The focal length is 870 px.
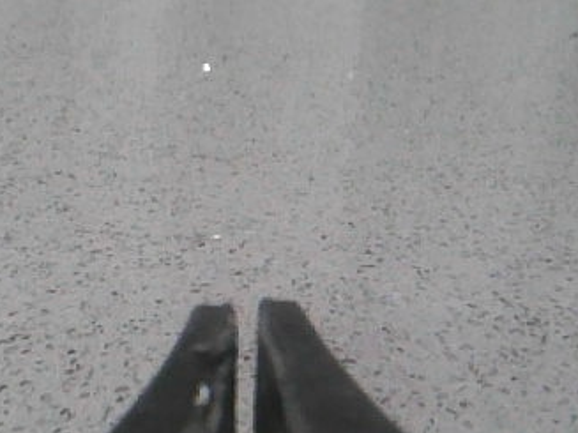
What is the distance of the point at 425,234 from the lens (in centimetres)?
31.2

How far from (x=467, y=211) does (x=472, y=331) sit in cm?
7.6

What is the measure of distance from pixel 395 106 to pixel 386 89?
2.1 centimetres

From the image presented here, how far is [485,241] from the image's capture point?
0.311 metres

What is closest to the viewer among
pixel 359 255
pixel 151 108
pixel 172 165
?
pixel 359 255

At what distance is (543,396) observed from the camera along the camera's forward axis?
0.241 metres

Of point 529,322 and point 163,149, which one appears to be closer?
point 529,322

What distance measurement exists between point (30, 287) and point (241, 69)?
214mm

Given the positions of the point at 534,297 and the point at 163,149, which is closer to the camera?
the point at 534,297

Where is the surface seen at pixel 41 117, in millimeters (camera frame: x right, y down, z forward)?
(-108, -43, 373)

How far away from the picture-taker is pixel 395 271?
11.36 inches

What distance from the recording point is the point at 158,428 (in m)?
0.085

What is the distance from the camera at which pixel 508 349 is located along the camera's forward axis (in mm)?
258

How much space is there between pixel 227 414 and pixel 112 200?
0.726 feet

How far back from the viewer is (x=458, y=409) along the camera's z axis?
234mm

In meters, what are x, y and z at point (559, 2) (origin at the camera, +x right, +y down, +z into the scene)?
(0.188, -0.149, 0.612)

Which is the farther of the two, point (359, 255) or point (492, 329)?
point (359, 255)

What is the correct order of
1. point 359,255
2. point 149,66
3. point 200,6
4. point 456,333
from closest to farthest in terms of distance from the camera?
point 456,333, point 359,255, point 149,66, point 200,6

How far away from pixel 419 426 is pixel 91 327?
9.4cm

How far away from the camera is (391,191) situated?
0.339 metres

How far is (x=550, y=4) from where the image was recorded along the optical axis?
23.85 inches

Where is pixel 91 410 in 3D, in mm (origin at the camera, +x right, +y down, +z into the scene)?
(-50, 48, 220)
